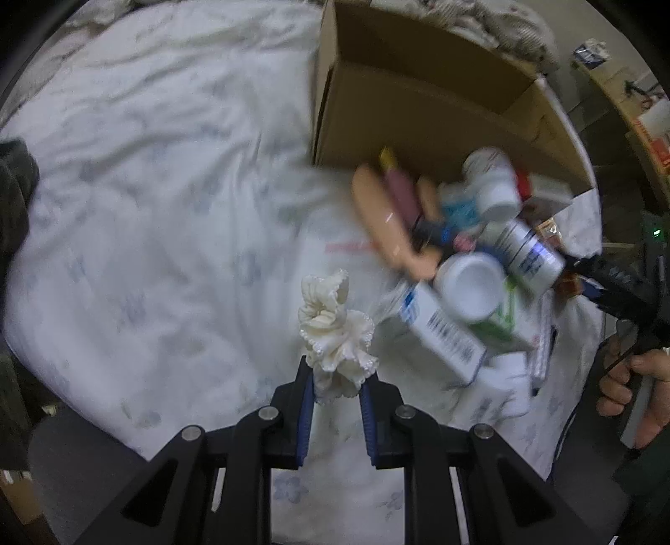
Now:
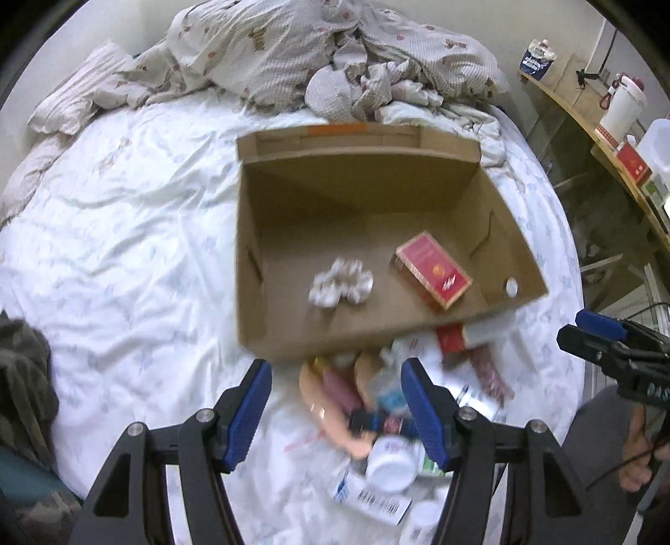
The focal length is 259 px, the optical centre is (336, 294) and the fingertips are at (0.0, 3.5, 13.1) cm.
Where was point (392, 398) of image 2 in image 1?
[465, 211]
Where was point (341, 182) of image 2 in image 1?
[414, 47]
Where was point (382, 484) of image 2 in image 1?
[464, 302]
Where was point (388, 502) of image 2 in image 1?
[462, 343]
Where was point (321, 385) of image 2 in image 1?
[380, 187]
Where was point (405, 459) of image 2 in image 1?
[494, 267]
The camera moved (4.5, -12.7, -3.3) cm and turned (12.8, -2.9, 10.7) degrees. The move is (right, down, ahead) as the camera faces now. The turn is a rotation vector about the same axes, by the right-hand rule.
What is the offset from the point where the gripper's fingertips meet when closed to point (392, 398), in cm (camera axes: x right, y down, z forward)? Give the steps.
Match in image 1: (465, 211)
Lens distortion: too large to triangulate
Depth ≈ 19.8 cm
Right of the camera ≈ 4.6 cm
Down from the camera ≈ 8.6 cm
Offset = (right, down, depth) - fingertips = (4.6, 8.6, 19.8) - (0.0, 3.5, 13.1) = (4.6, 5.1, 6.7) cm
If I closed now, would that point be between the fingertips? no
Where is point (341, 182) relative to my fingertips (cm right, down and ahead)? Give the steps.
Match in image 1: (414, 47)
Lens distortion: too large to triangulate
Depth ≈ 27.3 cm
Right of the camera ≈ 0.5 cm
Down from the camera ≈ -12.6 cm
Offset = (right, down, depth) - fingertips = (0.5, -12.6, 27.3) - (0.0, 3.5, 13.1) = (0.5, -16.1, 14.2) cm
If I closed now, would that point be between the fingertips? no
